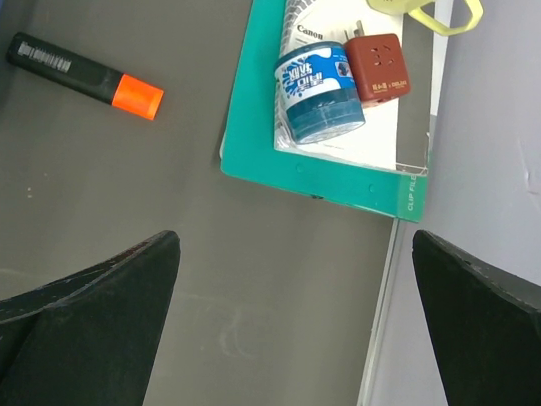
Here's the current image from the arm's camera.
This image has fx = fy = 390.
Prompt: Jaw opening for the orange-capped highlighter at pixel 85,76? Answer in m.
Response: 0.025 m

Prompt: What's the z-distance of the teal tray at pixel 314,178 from the camera? Answer in m.
Response: 0.379 m

Prompt: Compare the orange-capped highlighter at pixel 85,76 with the red cube at pixel 376,70: which one is closer to the camera?
Response: the orange-capped highlighter

Prompt: Length of the straight line joining the blue jar at pixel 320,92 and the red cube at pixel 376,70? Answer in m.
Response: 0.068 m

